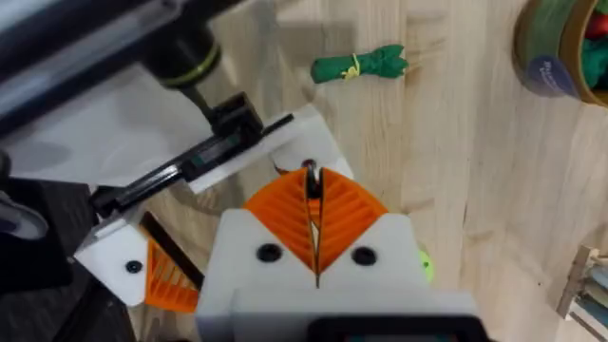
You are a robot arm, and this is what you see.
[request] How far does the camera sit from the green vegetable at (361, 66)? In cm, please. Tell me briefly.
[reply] The green vegetable at (361, 66) appears at a camera distance of 36.4 cm.
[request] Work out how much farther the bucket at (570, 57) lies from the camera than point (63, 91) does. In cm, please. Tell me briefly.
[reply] Subtracting the depth of point (63, 91) from that of the bucket at (570, 57) gives 24.0 cm.
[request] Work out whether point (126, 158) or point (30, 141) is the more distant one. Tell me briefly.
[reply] Measured from the camera, the farther of point (126, 158) and point (30, 141) is point (126, 158).
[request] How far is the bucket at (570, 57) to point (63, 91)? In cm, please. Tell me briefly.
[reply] Measured point to point, the bucket at (570, 57) and point (63, 91) are 38.9 cm apart.
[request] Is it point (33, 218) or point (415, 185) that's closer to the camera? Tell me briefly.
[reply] Of point (415, 185) and point (33, 218), the one nearer the lens is point (415, 185).
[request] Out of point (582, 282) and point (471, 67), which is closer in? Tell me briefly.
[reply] Between point (582, 282) and point (471, 67), the lens is nearest to point (471, 67).
